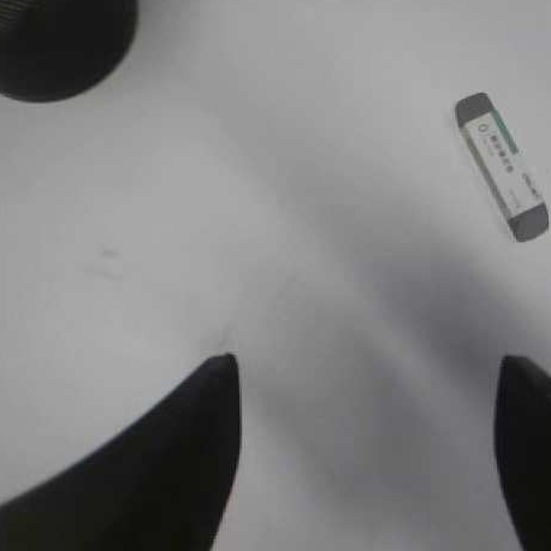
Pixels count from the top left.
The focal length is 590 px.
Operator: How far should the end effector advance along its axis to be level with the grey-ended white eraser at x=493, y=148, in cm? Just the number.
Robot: 14.7
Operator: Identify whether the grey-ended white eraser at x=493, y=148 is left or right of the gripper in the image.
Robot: right
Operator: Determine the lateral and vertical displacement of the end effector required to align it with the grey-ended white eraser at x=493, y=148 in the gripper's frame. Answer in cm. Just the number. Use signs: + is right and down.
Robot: [5.5, -2.3]
